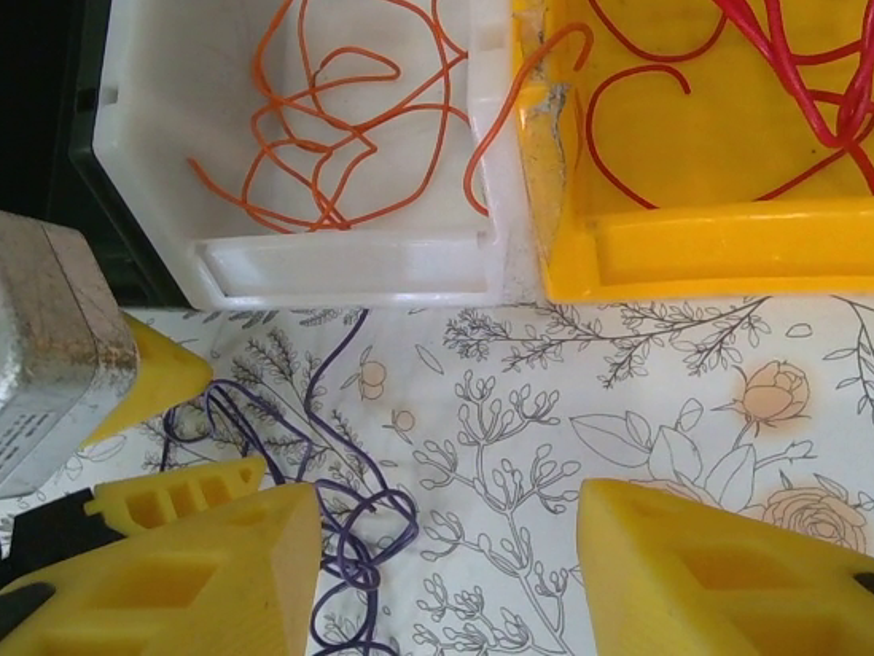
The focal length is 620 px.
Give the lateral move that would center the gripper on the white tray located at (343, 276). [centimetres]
Left by 3.0 centimetres.
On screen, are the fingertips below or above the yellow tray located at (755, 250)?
Below.
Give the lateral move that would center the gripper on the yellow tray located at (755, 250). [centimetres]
Right by 7.7 centimetres.
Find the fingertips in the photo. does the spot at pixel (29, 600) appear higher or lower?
Lower.
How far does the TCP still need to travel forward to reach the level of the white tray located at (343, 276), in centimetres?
10.2 centimetres.
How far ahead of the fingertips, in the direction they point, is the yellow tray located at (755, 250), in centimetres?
7.1 centimetres.
